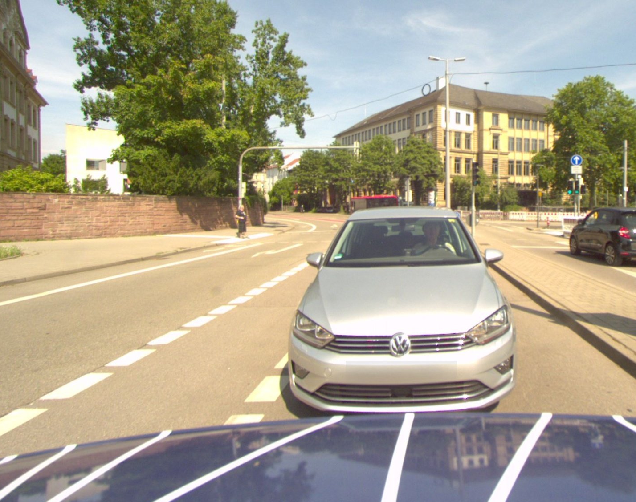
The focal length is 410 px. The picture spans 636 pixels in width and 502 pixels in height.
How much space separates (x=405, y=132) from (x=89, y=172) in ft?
179

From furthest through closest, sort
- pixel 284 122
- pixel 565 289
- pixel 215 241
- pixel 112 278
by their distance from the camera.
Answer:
pixel 284 122 → pixel 215 241 → pixel 112 278 → pixel 565 289

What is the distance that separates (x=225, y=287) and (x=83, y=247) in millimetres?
12281

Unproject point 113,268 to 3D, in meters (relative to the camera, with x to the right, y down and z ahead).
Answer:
(-5.82, 0.43, 14.04)

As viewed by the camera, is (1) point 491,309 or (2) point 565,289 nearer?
(1) point 491,309

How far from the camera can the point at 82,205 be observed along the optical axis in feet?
75.6

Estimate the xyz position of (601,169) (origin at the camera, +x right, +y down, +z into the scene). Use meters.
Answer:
(44.75, -12.58, 55.10)

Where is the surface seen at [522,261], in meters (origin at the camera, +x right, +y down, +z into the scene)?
(5.51, 0.33, 10.05)

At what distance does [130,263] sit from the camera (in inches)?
580

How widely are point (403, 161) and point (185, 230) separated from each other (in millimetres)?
39597

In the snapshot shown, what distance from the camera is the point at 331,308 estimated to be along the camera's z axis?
128 inches

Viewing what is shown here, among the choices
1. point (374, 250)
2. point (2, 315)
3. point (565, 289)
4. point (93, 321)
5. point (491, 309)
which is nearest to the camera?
point (491, 309)

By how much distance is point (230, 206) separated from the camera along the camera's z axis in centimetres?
3206

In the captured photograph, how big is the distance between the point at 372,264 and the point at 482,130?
233 ft

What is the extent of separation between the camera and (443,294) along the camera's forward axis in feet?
10.4

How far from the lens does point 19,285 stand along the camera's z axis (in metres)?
11.3

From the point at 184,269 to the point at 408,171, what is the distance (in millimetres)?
50028

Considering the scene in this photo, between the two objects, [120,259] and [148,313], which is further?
[120,259]

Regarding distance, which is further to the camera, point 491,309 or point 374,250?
point 374,250

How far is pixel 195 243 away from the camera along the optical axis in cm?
2202

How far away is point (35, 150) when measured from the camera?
200 feet

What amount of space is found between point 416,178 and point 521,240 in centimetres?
4418

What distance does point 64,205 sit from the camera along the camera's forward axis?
73.9 ft
